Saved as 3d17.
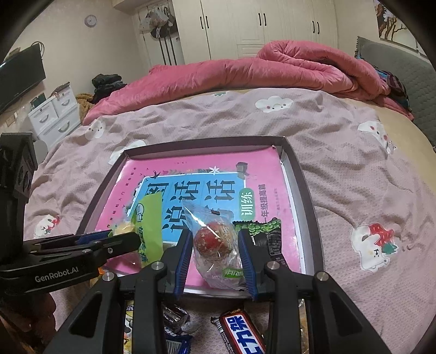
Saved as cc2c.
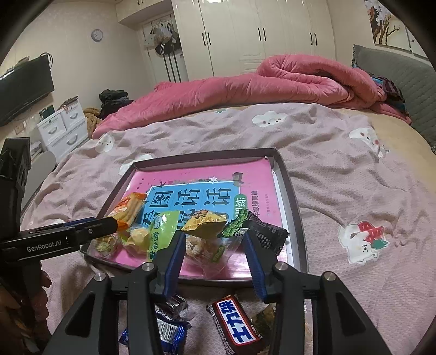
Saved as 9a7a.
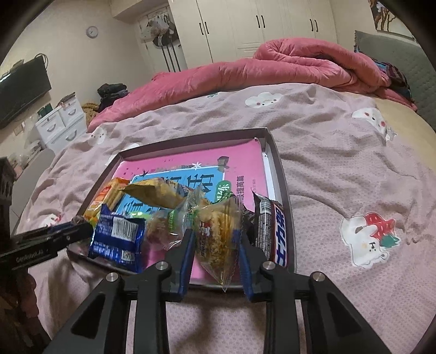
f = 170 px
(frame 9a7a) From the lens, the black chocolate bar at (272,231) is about 5.1 inches away.
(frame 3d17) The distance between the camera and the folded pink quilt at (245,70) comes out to 20.4 inches.
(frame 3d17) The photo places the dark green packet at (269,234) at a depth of 5.9 inches.
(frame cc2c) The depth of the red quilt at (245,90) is 23.4 inches.
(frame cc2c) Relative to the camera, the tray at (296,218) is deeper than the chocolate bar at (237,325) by 3.2 inches.
